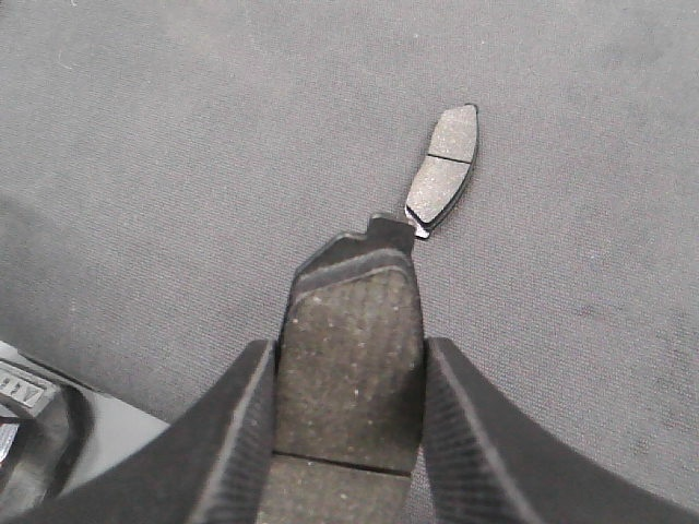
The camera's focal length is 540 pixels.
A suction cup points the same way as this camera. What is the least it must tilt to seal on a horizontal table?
22 degrees
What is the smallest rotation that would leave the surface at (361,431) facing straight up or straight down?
28 degrees
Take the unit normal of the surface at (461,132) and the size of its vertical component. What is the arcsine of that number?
88 degrees
